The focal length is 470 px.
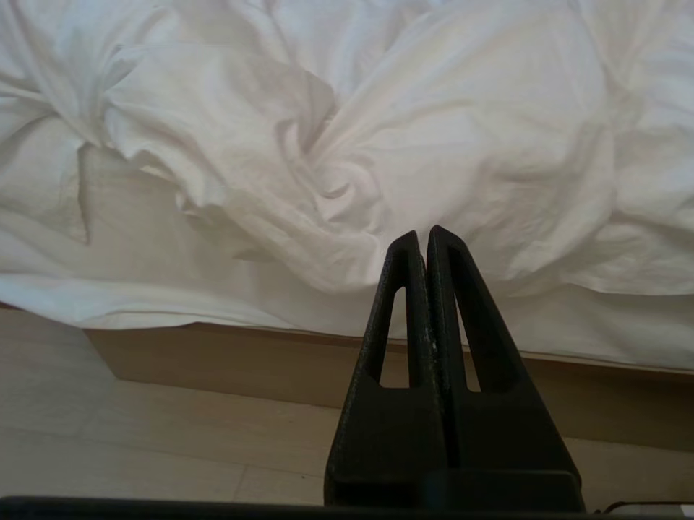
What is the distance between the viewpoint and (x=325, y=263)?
320 millimetres

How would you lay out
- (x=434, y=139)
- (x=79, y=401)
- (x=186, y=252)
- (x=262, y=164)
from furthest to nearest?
(x=79, y=401), (x=186, y=252), (x=434, y=139), (x=262, y=164)

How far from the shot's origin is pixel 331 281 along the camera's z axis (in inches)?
12.88

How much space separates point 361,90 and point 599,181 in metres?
0.212

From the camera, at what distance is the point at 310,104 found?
0.373 metres

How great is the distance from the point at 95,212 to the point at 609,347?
636 mm

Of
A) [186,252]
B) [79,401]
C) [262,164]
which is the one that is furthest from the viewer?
[79,401]

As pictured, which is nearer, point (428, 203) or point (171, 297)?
point (428, 203)

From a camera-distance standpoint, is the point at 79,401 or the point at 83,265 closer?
the point at 83,265

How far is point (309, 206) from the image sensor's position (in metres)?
0.312

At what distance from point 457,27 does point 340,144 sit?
0.164 metres

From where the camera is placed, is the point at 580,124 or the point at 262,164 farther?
the point at 580,124

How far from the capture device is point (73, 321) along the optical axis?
671 millimetres

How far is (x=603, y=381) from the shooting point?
616 millimetres

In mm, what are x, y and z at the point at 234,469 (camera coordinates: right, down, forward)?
(-193, 362, 826)

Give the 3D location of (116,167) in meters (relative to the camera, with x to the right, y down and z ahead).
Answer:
(-0.261, -0.105, 0.560)

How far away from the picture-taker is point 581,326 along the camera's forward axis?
1.674 feet

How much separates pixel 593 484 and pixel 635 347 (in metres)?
0.344

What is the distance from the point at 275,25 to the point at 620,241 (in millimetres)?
423

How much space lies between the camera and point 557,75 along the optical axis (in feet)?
1.259

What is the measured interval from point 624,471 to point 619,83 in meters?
0.620

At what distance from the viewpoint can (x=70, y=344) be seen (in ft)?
3.467

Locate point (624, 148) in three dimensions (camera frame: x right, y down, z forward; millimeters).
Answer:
(239, -96, 390)
